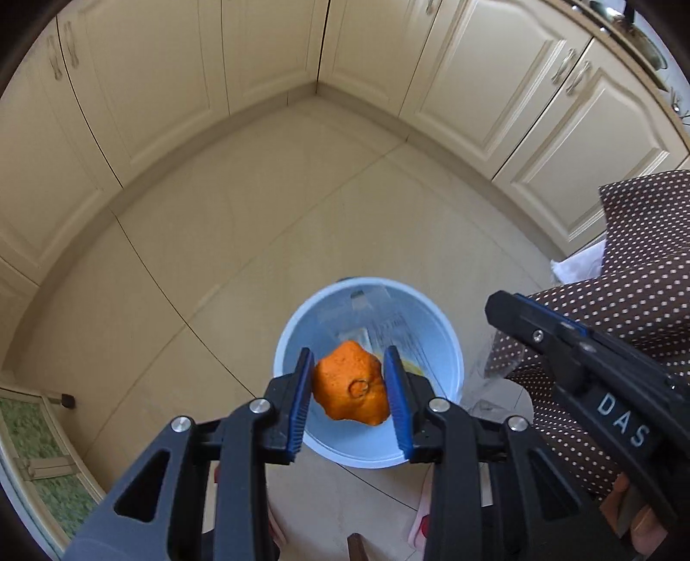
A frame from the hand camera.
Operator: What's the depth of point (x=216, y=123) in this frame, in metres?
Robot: Approximately 0.693 m.
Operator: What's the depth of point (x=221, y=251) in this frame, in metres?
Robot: Approximately 0.616 m.
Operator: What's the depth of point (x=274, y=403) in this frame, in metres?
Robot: Approximately 0.083 m.
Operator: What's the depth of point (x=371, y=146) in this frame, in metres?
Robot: Approximately 0.857 m.
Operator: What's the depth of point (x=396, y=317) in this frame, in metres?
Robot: Approximately 0.421 m.
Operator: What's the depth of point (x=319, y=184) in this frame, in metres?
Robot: Approximately 0.747 m.
